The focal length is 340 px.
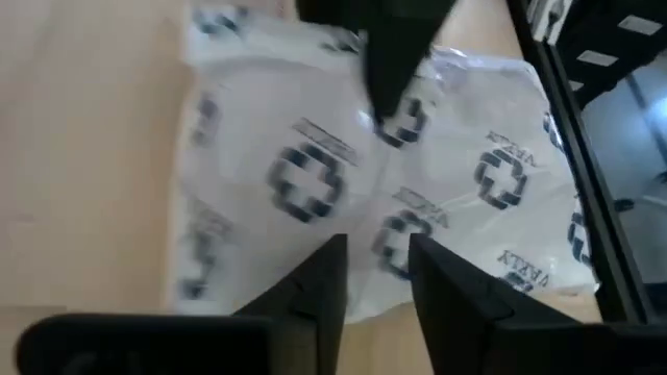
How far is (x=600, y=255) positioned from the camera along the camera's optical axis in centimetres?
19.6

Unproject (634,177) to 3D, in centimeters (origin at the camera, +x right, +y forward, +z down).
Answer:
(135.7, 152.2, -6.1)

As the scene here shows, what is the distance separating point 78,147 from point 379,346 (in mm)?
146

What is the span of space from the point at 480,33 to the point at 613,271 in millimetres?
176

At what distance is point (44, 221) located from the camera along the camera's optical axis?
0.402ft

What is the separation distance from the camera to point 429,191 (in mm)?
133

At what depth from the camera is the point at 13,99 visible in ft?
0.45

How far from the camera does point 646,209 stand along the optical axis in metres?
1.45

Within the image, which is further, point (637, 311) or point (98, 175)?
point (637, 311)

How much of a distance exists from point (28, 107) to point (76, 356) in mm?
151

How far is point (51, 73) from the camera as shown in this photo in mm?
146

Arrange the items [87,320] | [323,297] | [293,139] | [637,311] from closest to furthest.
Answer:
[87,320], [323,297], [293,139], [637,311]

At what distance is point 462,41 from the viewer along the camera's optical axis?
0.23 meters

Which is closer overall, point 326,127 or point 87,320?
point 87,320

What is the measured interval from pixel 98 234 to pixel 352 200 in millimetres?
96

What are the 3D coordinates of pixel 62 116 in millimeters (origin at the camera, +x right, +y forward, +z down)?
(-115, 140, -31)

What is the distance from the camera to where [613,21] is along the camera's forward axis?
34.1cm

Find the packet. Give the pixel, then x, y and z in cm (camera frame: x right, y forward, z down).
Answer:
(344, 178), at (0.3, 12.5, -0.5)
